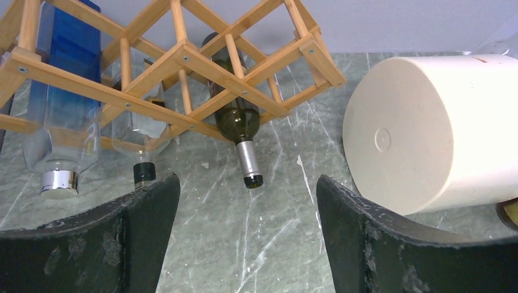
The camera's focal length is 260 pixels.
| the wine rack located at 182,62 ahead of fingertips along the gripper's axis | 18cm |
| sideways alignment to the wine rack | left: 8cm |
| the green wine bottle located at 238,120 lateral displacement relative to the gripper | left: 3cm |
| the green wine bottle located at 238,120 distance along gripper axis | 21cm |
